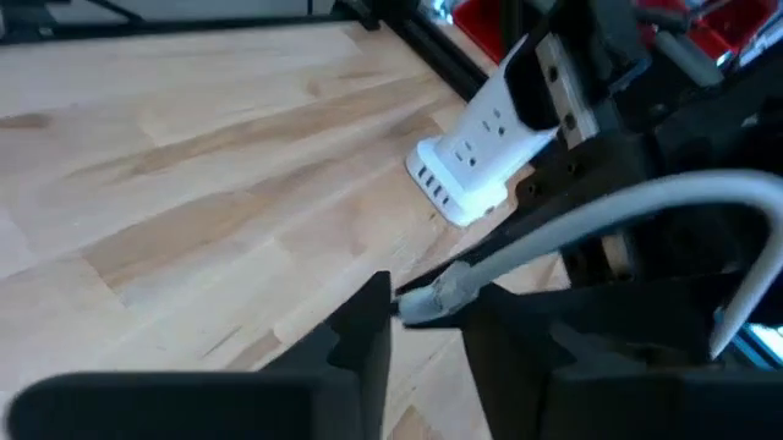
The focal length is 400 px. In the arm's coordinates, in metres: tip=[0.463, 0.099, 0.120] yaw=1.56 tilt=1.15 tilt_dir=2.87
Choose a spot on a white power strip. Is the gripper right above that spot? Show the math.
White power strip: pixel (463, 163)
Spot straight below the gripper: (430, 289)
Gap right in the image ≈ 0.106 m
Gap up in the image ≈ 0.201 m
Image right, in the arm's axes = (cos(yaw), sin(yaw)) = (cos(1.56), sin(1.56)) = (0.011, 1.000)
Image up, in the arm's axes = (-sin(yaw), cos(yaw)) = (-1.000, 0.011)
Move = gap right × image right + gap up × image up = 0.106 × (0.011, 1.000) + 0.201 × (-1.000, 0.011) = (-0.200, 0.108) m
Goal = tip + move = (0.463, 0.099) + (-0.200, 0.108) = (0.263, 0.207) m
Distance to move = √((-0.200)² + 0.108²) = 0.227 m
Lined up (within 0.02 m)? 0.227 ≥ 0.02, so no
